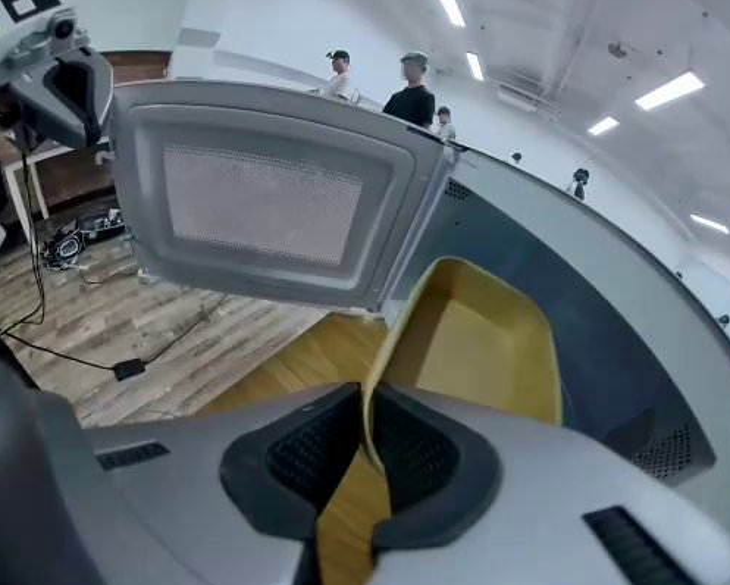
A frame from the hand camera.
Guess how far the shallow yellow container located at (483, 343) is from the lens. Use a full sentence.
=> Relative to the camera, the shallow yellow container located at (483, 343) sits at a depth of 17.1 centimetres.
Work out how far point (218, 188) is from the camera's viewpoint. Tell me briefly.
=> The photo places point (218, 188) at a depth of 18.4 centimetres.
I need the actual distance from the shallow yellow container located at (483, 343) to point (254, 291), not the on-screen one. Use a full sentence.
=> The distance of the shallow yellow container located at (483, 343) from point (254, 291) is about 26.9 centimetres.
